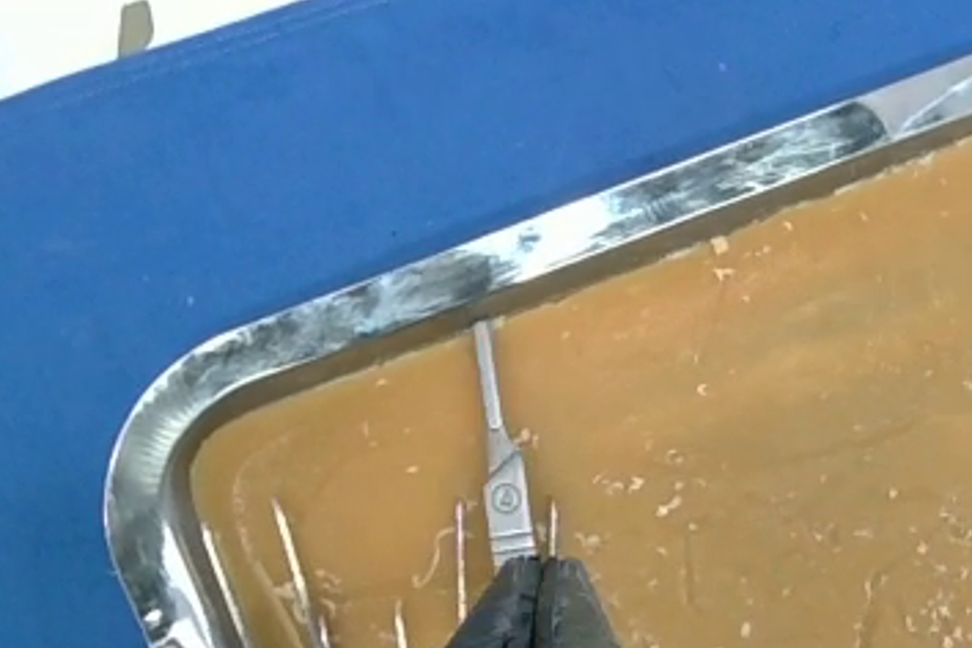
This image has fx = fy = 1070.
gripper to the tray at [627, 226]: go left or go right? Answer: Right, as far as I can tell.
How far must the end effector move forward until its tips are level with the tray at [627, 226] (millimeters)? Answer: About 100 millimeters, forward only.
